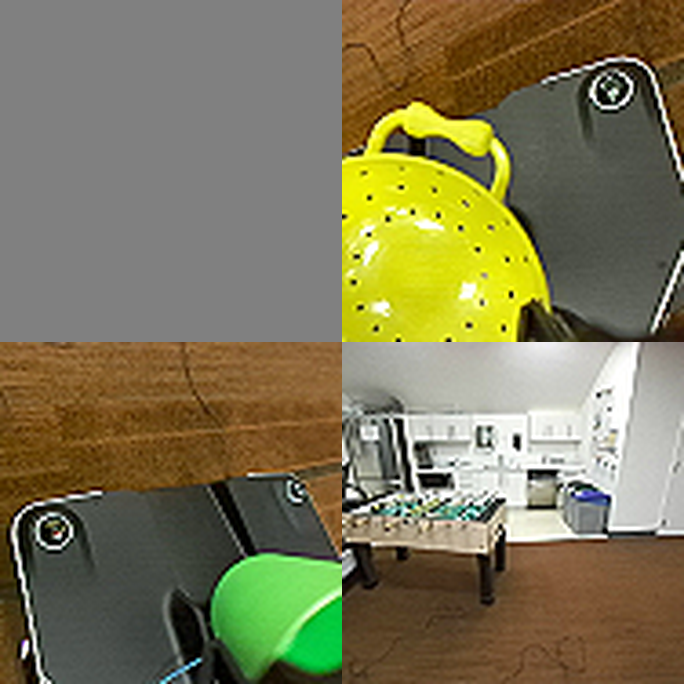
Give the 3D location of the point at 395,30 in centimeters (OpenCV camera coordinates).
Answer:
(-37.3, -44.3, 101.9)

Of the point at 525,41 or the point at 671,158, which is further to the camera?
the point at 525,41

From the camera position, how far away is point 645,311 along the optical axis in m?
0.394

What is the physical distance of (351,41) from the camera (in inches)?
43.25

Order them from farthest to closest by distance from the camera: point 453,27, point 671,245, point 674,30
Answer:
point 453,27
point 674,30
point 671,245

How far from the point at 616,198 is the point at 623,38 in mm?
461

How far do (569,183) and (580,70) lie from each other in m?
0.161

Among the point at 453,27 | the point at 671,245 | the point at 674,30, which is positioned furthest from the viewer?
the point at 453,27

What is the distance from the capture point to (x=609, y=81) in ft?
1.488

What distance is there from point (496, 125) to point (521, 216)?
14.6cm

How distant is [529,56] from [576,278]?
575mm

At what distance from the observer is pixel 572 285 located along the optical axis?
43.2 centimetres

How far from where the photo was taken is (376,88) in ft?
3.350

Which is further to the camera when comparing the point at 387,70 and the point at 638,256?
the point at 387,70

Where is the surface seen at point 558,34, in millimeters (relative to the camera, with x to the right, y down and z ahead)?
(108, -327, 793)

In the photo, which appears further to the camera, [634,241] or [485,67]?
[485,67]

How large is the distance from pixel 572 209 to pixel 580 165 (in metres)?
0.059

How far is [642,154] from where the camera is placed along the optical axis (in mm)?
433

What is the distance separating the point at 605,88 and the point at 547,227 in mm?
205

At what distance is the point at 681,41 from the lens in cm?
68.2

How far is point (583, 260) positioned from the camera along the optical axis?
427 mm

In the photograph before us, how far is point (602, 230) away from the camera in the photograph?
42.1cm

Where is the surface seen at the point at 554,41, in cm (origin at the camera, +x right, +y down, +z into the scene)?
(10.0, -31.0, 79.4)
